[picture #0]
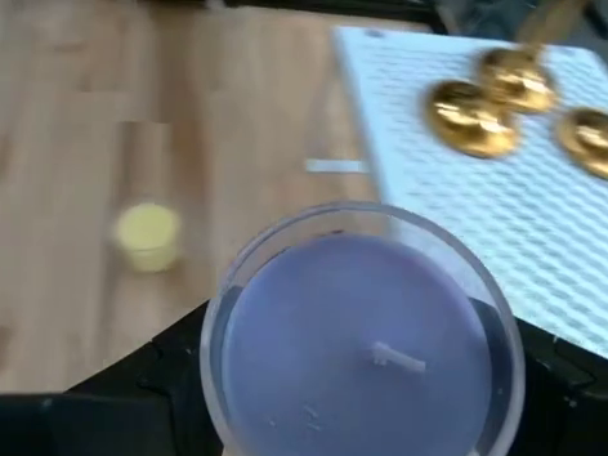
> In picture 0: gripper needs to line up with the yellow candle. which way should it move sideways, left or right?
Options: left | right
left
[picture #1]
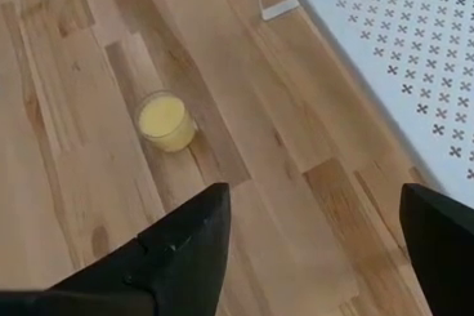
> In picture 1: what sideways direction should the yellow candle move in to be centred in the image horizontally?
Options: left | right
right
